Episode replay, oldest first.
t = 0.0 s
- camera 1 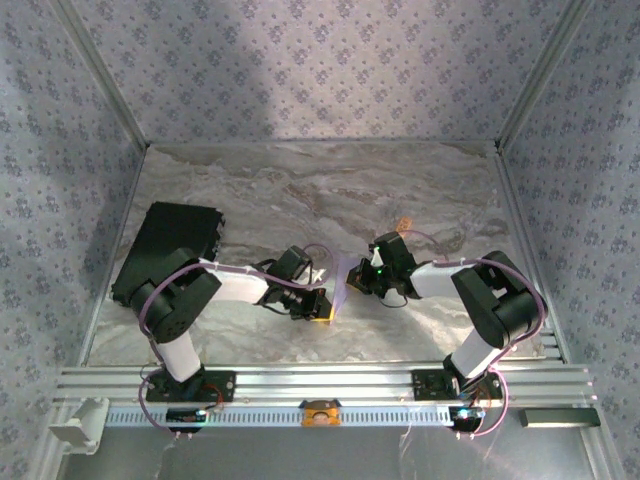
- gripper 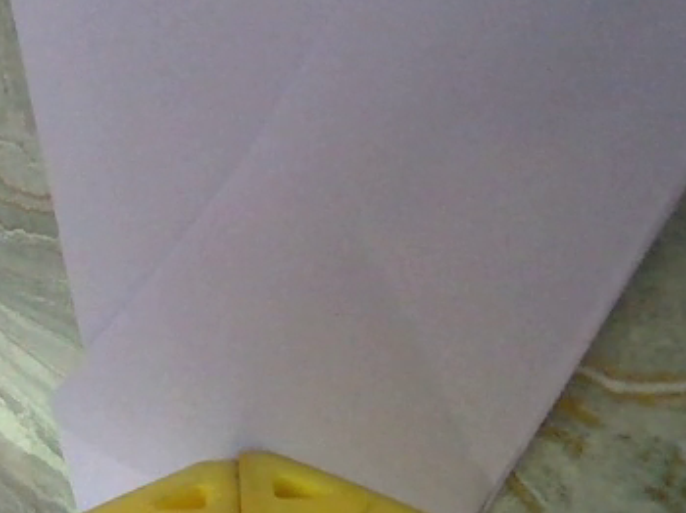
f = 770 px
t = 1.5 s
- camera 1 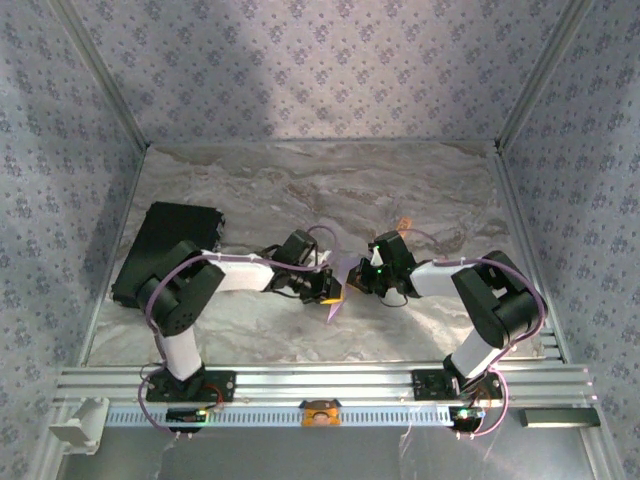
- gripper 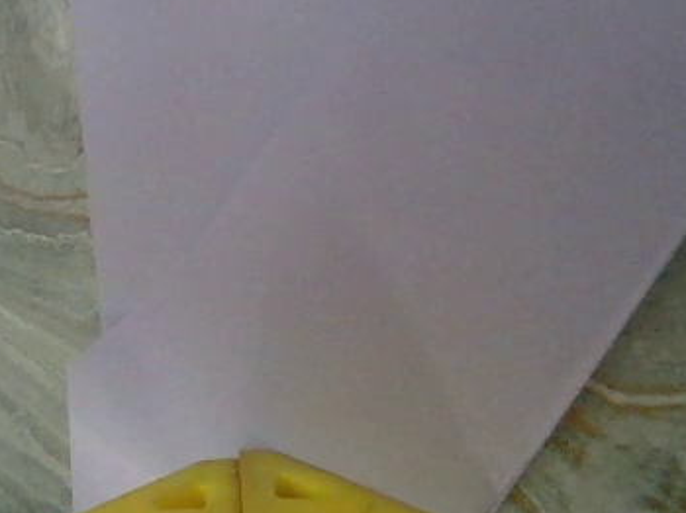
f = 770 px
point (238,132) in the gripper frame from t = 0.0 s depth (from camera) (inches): 3.1
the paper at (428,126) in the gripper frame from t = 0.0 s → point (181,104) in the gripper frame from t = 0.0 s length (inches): 1.2
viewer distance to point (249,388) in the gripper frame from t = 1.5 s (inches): 3.6
